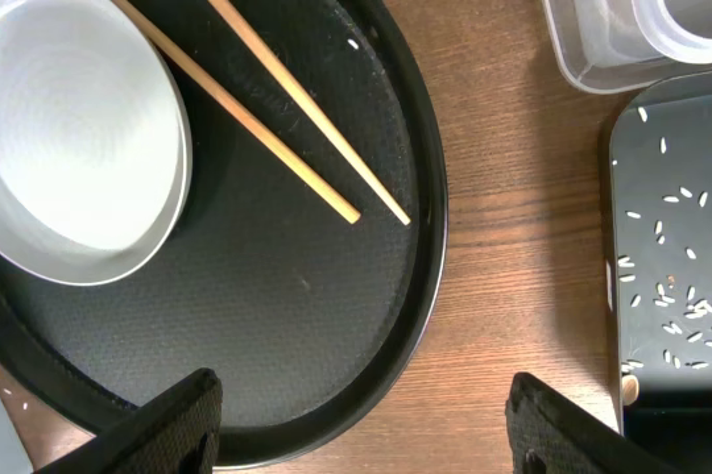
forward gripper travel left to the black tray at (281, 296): 0.159 m
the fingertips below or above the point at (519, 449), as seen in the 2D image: above
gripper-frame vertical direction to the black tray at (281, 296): down
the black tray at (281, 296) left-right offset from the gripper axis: left 0.052 m
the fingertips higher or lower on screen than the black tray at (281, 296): lower
